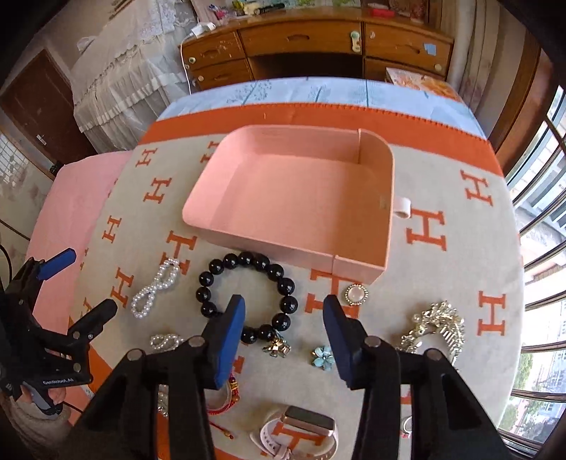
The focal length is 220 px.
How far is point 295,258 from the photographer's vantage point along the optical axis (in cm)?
17.0

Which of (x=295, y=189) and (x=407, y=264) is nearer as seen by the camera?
(x=407, y=264)

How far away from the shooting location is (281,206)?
0.713ft

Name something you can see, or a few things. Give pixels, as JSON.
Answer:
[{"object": "black round-bead bracelet", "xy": [246, 295]}]

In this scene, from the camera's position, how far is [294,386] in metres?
0.154

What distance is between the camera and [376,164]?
0.191 meters

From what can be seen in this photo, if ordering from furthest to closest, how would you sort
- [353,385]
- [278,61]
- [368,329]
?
[278,61], [368,329], [353,385]

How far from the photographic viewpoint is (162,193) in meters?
0.271

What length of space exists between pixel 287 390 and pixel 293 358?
0.031m

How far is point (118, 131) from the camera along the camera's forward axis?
44.40 inches

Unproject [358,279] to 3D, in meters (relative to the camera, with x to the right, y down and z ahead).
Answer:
(0.061, 0.029, 0.169)

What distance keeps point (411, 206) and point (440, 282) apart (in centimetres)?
8.2

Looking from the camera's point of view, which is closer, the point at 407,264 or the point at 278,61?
the point at 407,264

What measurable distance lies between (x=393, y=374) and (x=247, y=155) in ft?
0.843

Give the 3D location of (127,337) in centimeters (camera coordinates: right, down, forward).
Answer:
(-19.7, 11.7, 20.0)

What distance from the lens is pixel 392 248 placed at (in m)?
0.182

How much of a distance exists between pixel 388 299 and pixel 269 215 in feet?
0.454

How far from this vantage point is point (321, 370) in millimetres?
156
